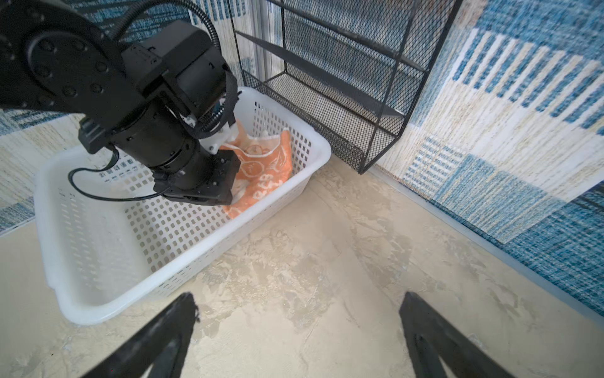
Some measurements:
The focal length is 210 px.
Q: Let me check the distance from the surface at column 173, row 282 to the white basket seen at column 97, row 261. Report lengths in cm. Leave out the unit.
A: 8.9
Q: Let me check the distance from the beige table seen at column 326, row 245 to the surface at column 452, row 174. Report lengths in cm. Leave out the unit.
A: 25.7
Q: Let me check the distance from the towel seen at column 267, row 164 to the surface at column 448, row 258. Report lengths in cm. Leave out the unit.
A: 34.2
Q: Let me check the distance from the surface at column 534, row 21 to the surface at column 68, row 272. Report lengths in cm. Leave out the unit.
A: 55.7
